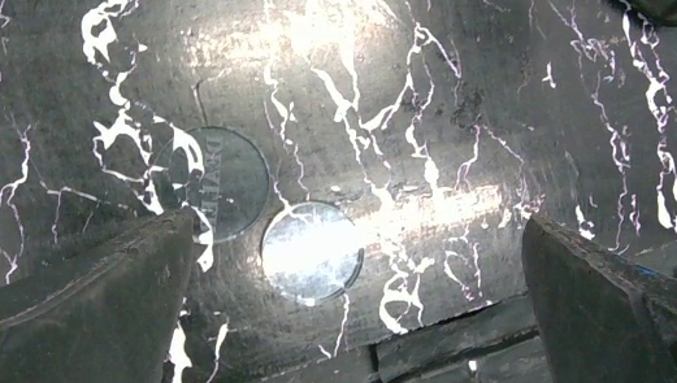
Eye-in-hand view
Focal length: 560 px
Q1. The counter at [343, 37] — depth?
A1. 319 millimetres

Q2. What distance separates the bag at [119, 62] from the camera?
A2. bag not visible

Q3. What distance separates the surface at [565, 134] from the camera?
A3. 356 millimetres

